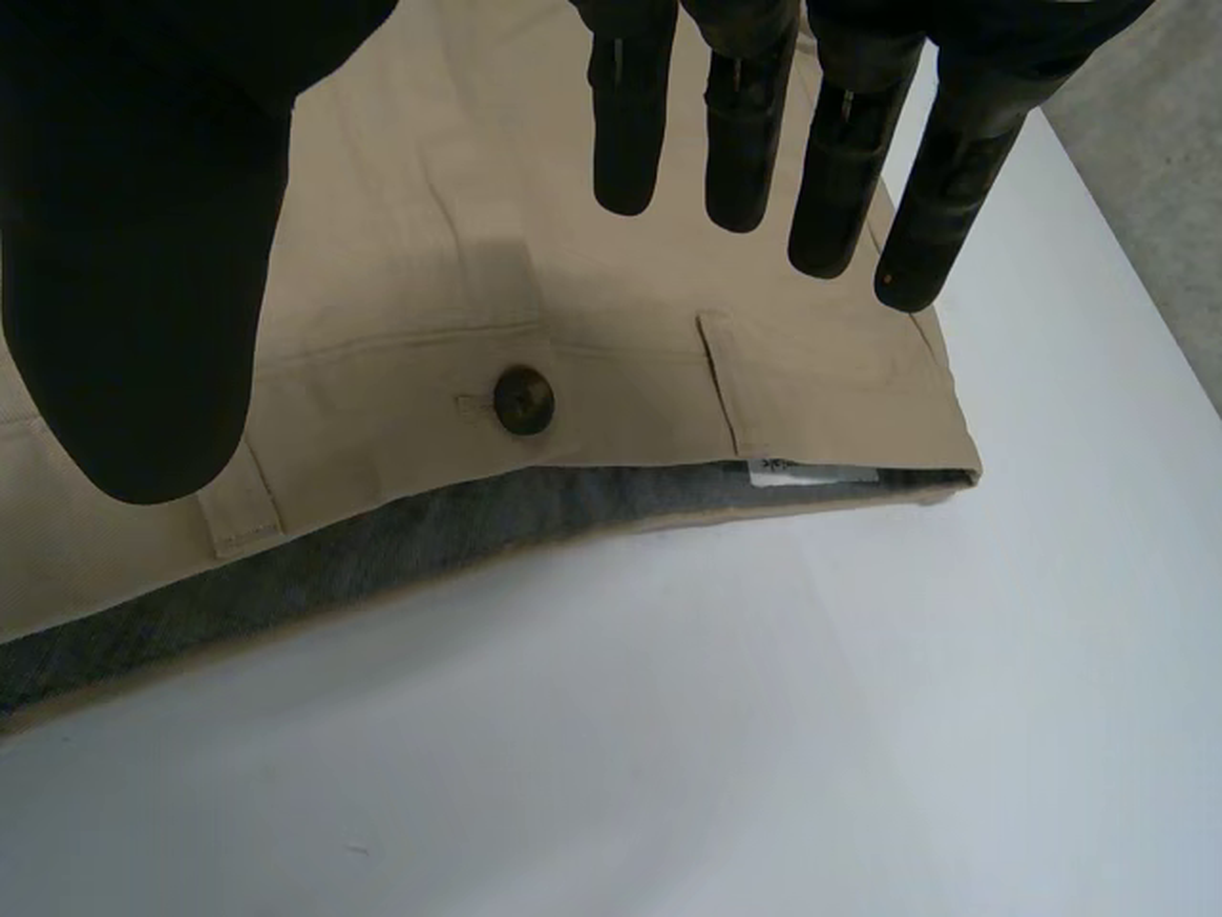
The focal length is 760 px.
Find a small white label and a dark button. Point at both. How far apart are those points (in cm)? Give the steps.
Small white label: at (770, 472), depth ≈ 26.5 cm
Dark button: at (524, 400), depth ≈ 19.9 cm
Difference in the image plane ≈ 8.2 cm
Depth difference = 26.5 - 19.9 = 6.6 cm
Distance = √(difference in the image plane² + depth difference²) = √(8.2² + 6.6²) = 10.5 cm
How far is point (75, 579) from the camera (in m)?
0.133
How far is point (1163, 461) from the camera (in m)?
0.489
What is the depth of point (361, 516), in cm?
17.5
